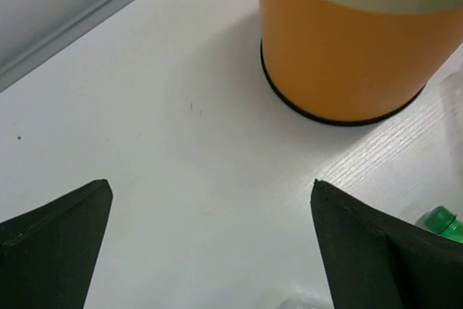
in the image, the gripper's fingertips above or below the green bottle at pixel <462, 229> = Above.
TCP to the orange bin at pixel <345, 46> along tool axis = 17.0 cm.
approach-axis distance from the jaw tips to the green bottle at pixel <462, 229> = 9.1 cm.
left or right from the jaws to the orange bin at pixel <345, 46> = Right.
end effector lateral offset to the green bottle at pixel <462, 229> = Right 26.9 cm.
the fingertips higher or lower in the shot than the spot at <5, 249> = Higher.
